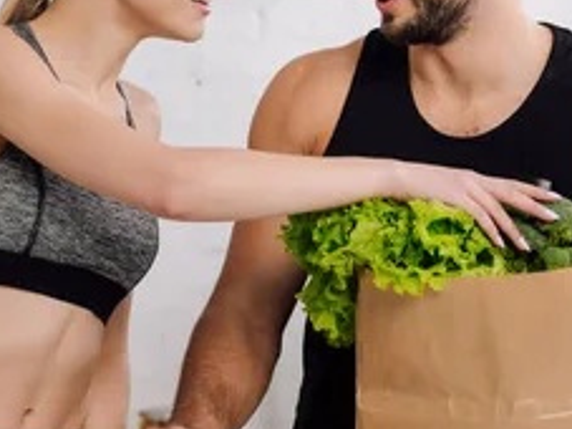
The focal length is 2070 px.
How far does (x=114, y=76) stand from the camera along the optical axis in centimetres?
248

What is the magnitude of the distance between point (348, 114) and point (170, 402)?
145 cm

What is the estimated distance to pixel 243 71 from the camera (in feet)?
12.7

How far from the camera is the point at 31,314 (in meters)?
2.33

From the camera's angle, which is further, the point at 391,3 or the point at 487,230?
the point at 391,3

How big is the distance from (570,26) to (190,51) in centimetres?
75

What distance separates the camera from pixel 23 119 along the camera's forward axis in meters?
2.25

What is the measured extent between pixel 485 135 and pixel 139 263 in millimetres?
433

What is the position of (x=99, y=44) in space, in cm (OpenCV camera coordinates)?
(-22, -20, 243)

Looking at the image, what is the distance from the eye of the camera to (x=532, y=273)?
2024 millimetres

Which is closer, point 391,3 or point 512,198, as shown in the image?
point 512,198

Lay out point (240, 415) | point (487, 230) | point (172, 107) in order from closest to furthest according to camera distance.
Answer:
point (487, 230), point (240, 415), point (172, 107)

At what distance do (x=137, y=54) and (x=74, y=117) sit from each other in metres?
1.62

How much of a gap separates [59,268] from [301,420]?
38cm

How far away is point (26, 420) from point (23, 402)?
0.03 meters

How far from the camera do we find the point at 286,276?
8.26ft

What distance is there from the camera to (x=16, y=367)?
7.66 ft

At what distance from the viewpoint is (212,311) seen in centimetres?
250

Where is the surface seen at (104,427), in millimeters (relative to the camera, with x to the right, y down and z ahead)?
(-222, 261, 2533)

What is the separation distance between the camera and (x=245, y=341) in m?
2.48

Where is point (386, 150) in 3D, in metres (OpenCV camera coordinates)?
(0.12, -0.08, 2.47)

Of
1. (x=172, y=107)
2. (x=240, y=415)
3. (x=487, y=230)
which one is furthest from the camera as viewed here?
(x=172, y=107)
